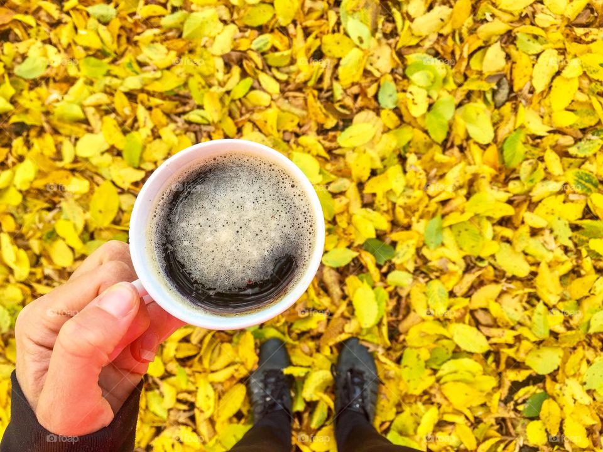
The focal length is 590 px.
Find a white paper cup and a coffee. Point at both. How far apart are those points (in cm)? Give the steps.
White paper cup: at (146, 250), depth ~ 25.3 cm
Coffee: at (232, 233), depth ~ 27.3 cm
Offset in the image plane ~ 3.5 cm
Depth offset = 27.3 - 25.3 = 2.0 cm
Total distance = sqrt(offset in the image plane**2 + depth offset**2) = sqrt(3.5**2 + 2.0**2) = 4.0 cm
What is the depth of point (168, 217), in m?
0.265
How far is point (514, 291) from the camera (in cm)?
41.0
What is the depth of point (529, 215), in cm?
40.9
